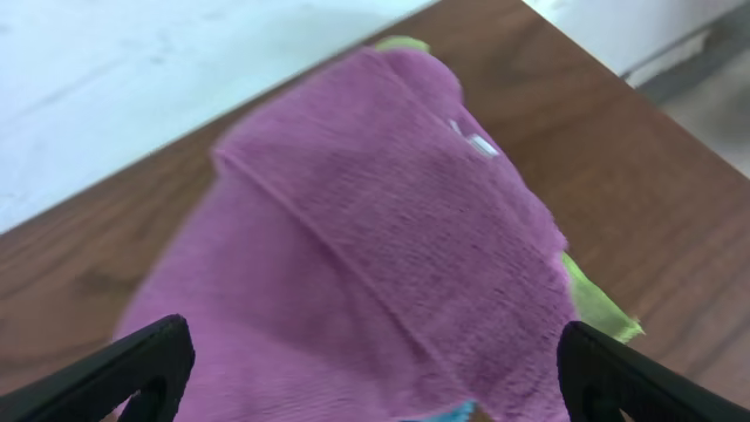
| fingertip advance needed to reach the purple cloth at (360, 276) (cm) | 5.4 |
